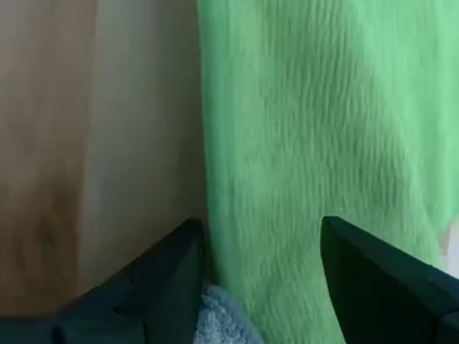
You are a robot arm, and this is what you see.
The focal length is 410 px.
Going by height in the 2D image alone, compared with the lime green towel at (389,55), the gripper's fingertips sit lower.
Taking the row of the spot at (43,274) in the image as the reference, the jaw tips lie above it.
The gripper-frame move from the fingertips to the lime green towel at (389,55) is 51 mm to the right, 43 mm up and 57 mm forward.
